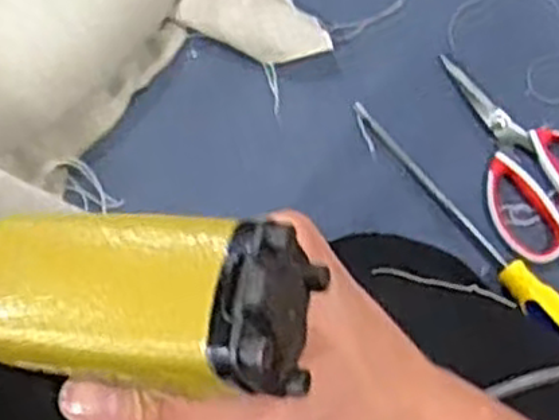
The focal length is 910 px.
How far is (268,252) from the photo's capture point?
9.49 inches

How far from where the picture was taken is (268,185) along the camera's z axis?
29.81 inches

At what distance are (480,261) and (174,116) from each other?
282 millimetres

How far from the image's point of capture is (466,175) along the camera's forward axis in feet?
2.389

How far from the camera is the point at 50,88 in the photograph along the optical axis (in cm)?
73.0

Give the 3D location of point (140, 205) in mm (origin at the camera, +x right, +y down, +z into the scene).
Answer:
(-112, -4, 765)

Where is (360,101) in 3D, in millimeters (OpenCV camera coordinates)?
(69, -91, 755)

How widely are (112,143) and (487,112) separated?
1.024 feet

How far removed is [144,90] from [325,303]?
52.2cm

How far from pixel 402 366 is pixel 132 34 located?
19.99 inches

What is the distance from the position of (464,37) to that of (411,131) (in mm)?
99

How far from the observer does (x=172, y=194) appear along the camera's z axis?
76.5cm

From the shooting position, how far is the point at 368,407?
0.292m

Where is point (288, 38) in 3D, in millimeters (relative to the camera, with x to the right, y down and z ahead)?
(8, -143, 757)

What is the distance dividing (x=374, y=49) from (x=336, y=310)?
50.5 cm

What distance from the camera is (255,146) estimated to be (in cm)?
76.7

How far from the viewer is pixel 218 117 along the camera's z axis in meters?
0.774

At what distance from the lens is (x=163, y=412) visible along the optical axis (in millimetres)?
277
